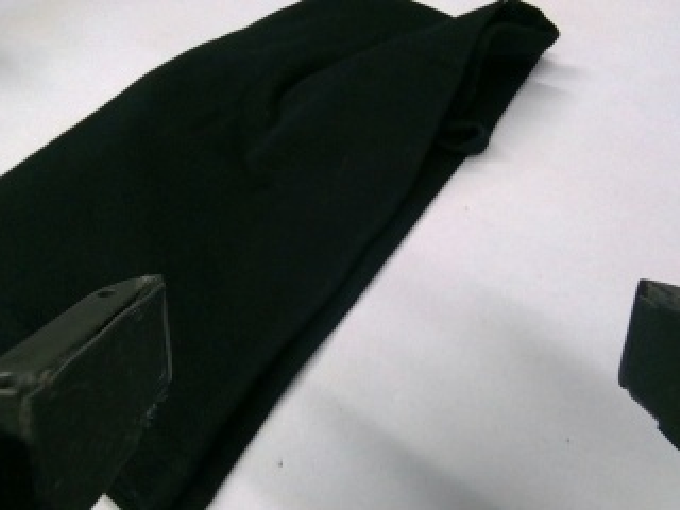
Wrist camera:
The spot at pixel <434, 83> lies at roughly 8.5 in from the camera.
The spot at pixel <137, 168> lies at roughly 9.1 in from the camera.
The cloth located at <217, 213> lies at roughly 9.1 in from the camera.
